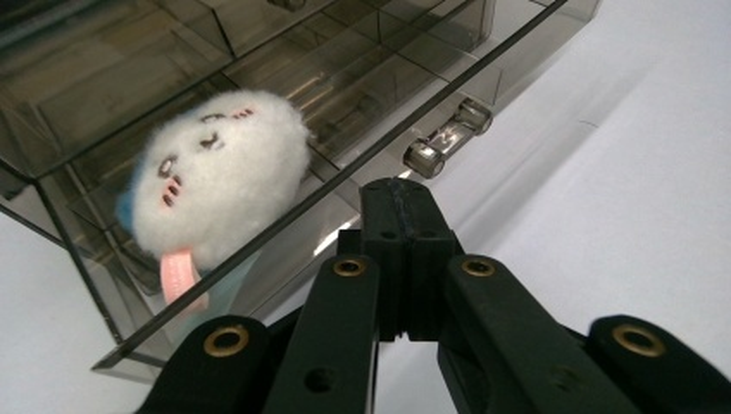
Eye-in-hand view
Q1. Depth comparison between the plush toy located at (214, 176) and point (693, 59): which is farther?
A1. The more distant is point (693, 59).

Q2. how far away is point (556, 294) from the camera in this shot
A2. It's 0.141 m away.

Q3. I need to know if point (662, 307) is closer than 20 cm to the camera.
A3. yes

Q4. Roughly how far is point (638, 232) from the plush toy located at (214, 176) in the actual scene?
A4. ~0.161 m

